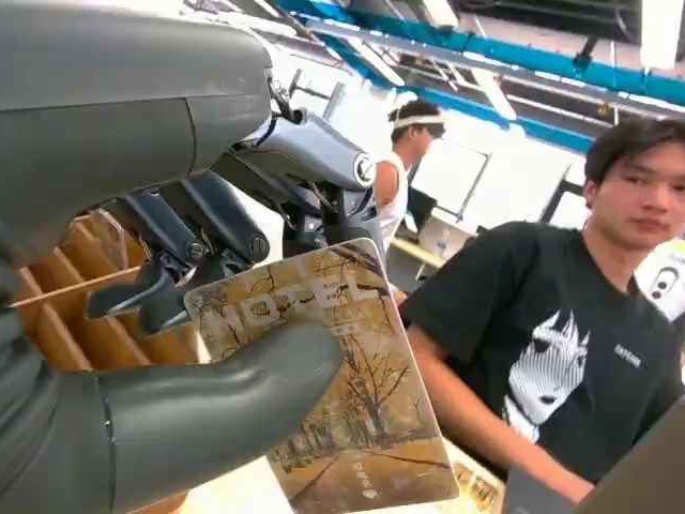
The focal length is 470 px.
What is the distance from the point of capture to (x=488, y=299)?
0.746 meters

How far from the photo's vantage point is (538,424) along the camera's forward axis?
72.4cm

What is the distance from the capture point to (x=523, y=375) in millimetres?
731

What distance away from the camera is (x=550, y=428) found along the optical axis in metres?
0.723

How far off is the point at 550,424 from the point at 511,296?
0.206 m

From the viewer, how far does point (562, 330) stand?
72.8 cm

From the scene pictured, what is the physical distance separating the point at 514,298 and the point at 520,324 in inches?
1.69

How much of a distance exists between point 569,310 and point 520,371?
0.401 ft

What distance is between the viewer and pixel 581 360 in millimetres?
723

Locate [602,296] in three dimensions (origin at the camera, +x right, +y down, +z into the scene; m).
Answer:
(0.411, 0.062, 0.745)

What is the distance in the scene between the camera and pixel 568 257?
760mm

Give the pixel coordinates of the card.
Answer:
(343, 378)

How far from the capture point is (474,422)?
700 millimetres

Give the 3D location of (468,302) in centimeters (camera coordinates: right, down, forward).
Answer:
(20.1, 7.3, 74.9)
